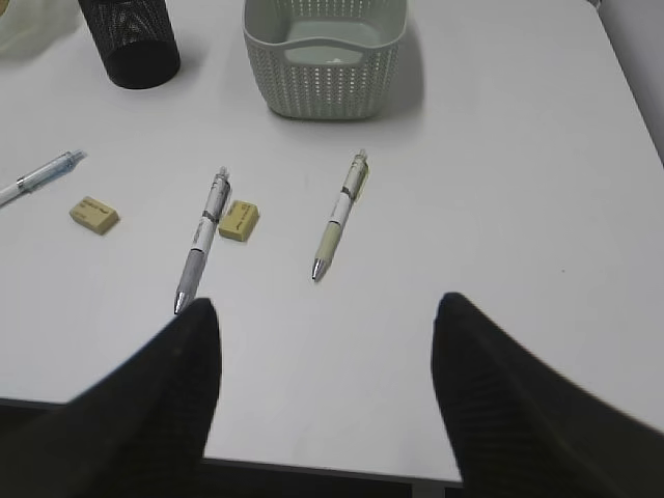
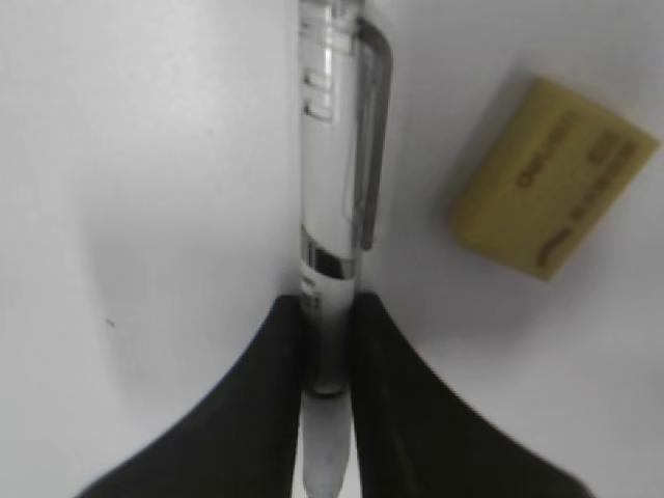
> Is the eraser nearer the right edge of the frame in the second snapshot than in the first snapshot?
Yes
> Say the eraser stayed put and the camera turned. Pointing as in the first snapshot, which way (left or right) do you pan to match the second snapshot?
Left
